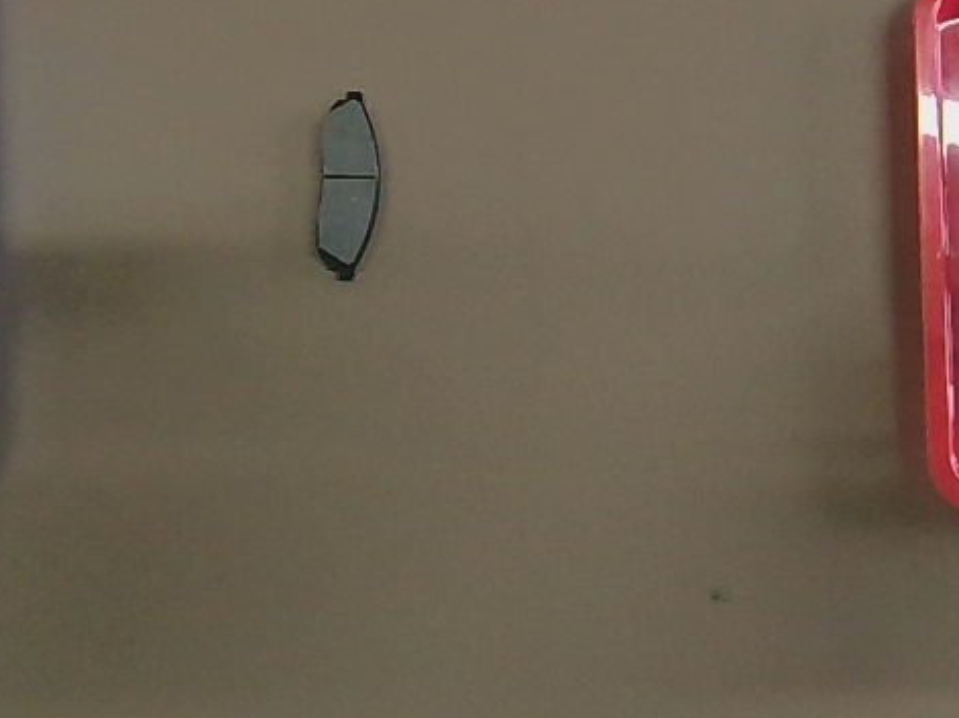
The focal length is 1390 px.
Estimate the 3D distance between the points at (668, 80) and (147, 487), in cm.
40.7
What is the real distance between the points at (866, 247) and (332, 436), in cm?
34.6
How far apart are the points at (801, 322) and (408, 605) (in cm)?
29.4
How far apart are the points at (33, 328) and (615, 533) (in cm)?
37.6
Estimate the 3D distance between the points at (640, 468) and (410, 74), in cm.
28.2
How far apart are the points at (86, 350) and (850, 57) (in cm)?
50.8
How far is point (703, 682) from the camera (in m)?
0.830
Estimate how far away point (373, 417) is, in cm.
84.8
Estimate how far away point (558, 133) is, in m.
0.870
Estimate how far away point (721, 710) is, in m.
0.824
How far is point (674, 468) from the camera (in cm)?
84.2
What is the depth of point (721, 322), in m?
0.851
